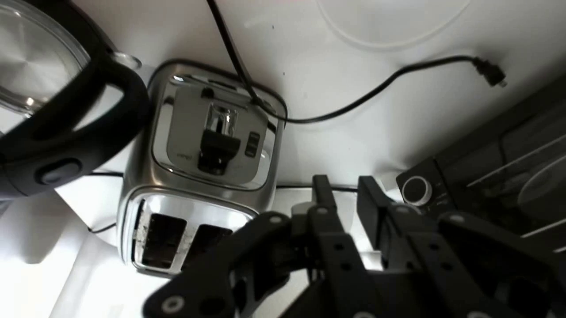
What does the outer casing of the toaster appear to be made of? Silver-coloured metal
Depth ordering question: the point at <288, 115> in front of the point at <309, 141> relative to the camera? Return a boolean. true
how far away is the black lever seen at <219, 147> from the point at <288, 115>
I need it in cm. 12.8 cm
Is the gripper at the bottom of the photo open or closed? The gripper appears to be slightly open, with a gap between its fingers.
Looking at this photo, what's the depth of the black lever seen at <219, 147>? I need it in cm. 34.0 cm
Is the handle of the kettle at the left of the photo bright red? No, the handle at the left of the photo is black.
